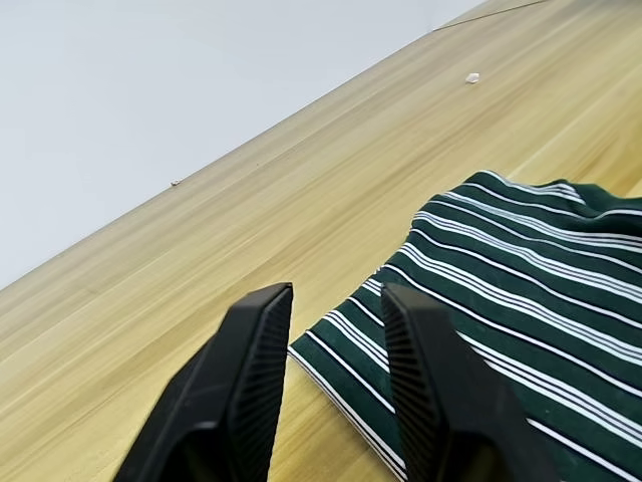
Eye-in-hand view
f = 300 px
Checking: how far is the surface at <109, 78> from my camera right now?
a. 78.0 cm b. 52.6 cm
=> b
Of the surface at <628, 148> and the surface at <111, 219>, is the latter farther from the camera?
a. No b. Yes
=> b
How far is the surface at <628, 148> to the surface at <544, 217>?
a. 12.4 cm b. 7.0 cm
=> a
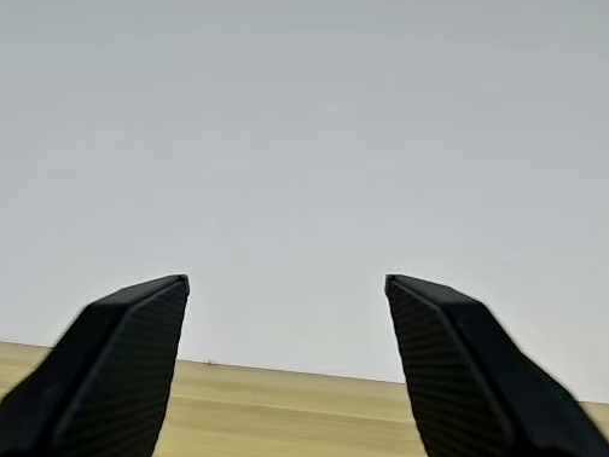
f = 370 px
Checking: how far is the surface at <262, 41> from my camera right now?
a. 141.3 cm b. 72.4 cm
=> b
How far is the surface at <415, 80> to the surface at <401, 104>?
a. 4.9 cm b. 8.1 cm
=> a
